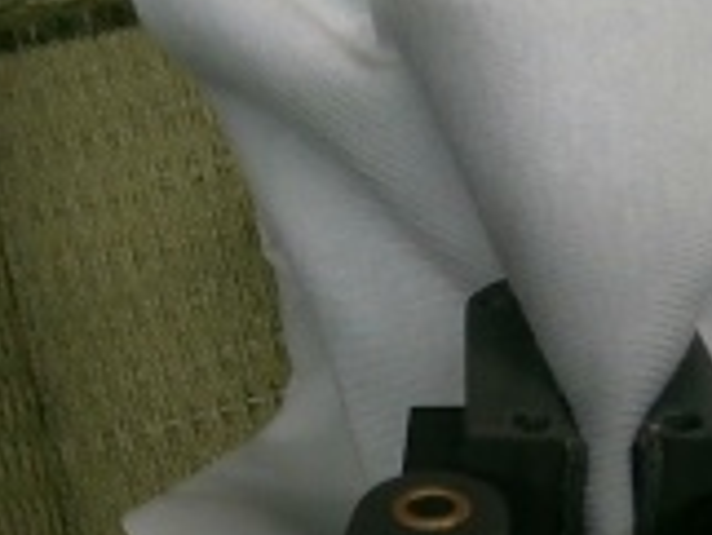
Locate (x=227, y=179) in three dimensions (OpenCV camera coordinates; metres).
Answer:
(-0.053, -0.037, 0.417)

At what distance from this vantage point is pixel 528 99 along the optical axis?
91 mm

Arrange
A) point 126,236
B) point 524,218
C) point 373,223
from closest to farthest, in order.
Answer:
point 524,218
point 373,223
point 126,236

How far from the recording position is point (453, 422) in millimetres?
91

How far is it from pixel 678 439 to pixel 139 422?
0.360 metres

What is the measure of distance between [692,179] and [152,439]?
35.2 centimetres

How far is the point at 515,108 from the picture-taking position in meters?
0.091

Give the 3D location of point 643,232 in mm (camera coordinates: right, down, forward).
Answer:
(27, -3, 89)

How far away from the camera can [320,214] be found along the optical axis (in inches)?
5.01

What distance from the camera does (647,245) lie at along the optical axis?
0.088 m

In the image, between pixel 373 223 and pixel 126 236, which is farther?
pixel 126 236

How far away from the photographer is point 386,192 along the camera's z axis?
0.379 ft

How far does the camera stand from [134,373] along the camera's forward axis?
16.40 inches

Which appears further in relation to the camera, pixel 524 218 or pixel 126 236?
pixel 126 236

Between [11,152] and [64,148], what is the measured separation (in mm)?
23

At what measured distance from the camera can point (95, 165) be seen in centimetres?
42.6

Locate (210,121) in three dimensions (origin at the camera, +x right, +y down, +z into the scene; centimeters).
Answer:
(-6.1, -6.2, 42.0)

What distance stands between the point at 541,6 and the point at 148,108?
0.352 meters

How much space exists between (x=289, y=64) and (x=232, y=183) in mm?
305

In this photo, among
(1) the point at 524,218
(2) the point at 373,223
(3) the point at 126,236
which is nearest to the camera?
(1) the point at 524,218

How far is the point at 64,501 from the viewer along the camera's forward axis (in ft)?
1.363

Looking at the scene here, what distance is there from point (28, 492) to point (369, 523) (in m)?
0.346
